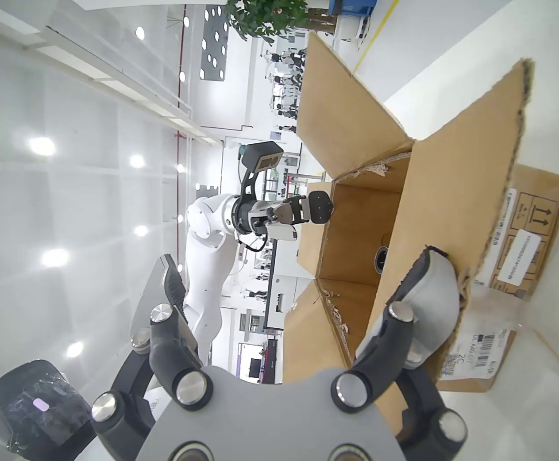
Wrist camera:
Input: Measure the surface at (367,71) to the surface at (82,310), straight line. I need it in cm. Use a full sentence.
Output: Taking depth into account, the surface at (367,71) and the surface at (82,310) are 532 cm apart.
Input: Guess how far the surface at (129,255) is from the lens. I need it in cm. Use a full sentence.
Output: The surface at (129,255) sits 415 cm from the camera.
Input: The surface at (367,71) or the surface at (90,214), farther from camera? Use a full sentence.
Output: Measured from the camera, the farther of the surface at (367,71) and the surface at (90,214) is the surface at (90,214).
Input: At what distance from the camera does the surface at (161,46) appear in cm? Use a full sentence.
Output: Along the camera's viewing axis, the surface at (161,46) is 390 cm out.
Input: Do you think the surface at (432,451) or the surface at (109,106) is closer to the camera? Use a full sentence.
Output: When the surface at (432,451) and the surface at (109,106) are compared by distance to the camera, the closer is the surface at (432,451).
